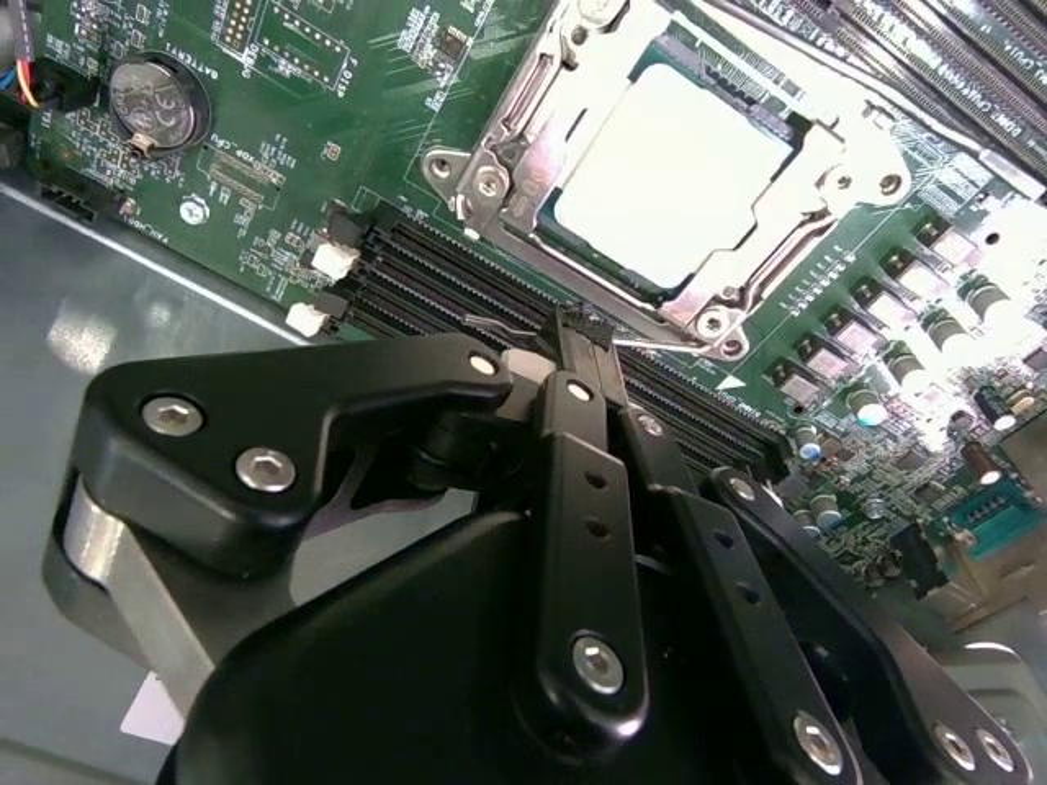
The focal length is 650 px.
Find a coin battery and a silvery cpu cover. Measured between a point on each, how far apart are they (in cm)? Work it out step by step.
Coin battery: pixel (149, 102), depth ≈ 15.3 cm
Silvery cpu cover: pixel (493, 174), depth ≈ 15.5 cm
Difference across the image ≈ 8.4 cm
Depth difference = 15.5 − 15.3 = 0.2 cm
Straight-line distance = √(difference across the image² + depth difference²) = √(8.4² + 0.2²) = 8.4 cm
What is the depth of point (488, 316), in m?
0.183
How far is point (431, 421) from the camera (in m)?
0.106
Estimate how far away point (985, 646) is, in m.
0.196
